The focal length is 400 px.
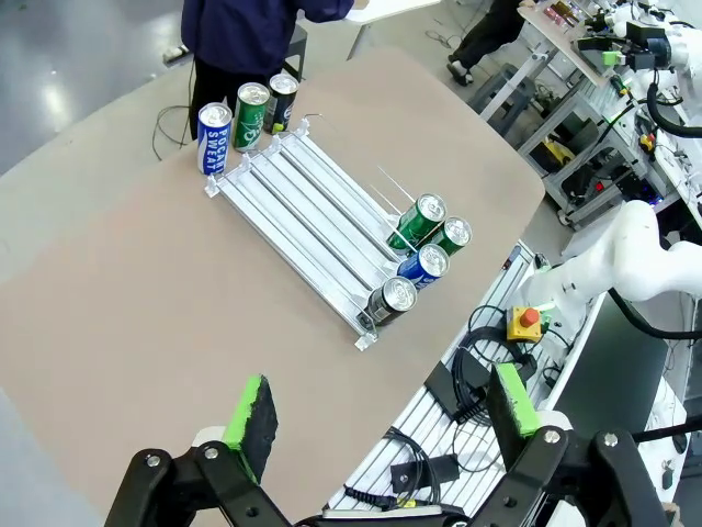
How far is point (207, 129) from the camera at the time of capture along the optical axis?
56.1 centimetres

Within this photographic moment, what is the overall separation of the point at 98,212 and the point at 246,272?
0.912 ft

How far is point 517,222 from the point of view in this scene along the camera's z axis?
2.860 ft

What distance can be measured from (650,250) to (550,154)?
1795 mm

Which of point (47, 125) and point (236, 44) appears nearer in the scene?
point (236, 44)

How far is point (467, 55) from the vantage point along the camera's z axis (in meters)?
2.322

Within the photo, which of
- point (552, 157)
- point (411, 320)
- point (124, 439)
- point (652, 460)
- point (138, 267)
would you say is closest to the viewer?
point (124, 439)

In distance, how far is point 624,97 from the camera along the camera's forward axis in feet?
6.044

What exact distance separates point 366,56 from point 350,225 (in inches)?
20.44

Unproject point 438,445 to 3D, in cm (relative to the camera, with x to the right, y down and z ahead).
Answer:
(18.4, 36.8, 76.3)

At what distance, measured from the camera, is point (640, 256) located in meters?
0.643

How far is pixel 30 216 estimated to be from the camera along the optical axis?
1.305 m

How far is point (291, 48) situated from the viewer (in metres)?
1.546

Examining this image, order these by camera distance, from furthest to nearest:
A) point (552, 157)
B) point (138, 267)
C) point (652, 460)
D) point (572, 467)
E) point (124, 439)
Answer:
point (552, 157) > point (652, 460) > point (138, 267) > point (124, 439) > point (572, 467)

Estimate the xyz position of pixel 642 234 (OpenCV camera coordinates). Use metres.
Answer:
(0.600, -0.070, 0.662)

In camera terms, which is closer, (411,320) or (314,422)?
(314,422)

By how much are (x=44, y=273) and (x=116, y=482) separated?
33.8cm

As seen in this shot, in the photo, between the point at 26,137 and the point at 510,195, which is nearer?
the point at 510,195

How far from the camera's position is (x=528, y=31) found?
3150 millimetres

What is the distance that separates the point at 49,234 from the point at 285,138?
4.186 feet

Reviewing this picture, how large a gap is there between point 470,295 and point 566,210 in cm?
188.9

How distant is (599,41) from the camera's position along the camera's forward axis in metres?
0.545

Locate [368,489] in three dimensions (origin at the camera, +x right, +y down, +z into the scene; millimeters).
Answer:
(34, 424, 687)
